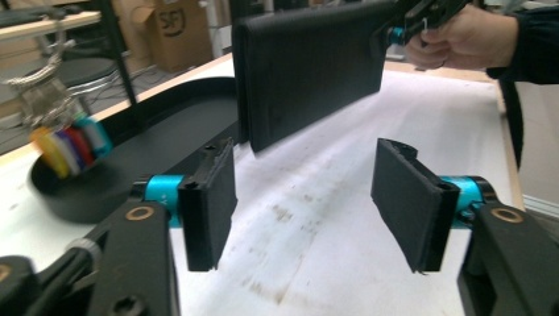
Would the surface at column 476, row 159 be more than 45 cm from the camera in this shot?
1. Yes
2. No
2
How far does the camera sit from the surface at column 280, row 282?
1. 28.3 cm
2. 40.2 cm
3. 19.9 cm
3
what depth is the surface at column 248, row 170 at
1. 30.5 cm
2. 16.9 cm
1
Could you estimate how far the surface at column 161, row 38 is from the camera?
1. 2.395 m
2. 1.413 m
1
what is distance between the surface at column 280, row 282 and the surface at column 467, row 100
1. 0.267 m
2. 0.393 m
2
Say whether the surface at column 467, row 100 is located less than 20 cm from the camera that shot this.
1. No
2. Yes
1
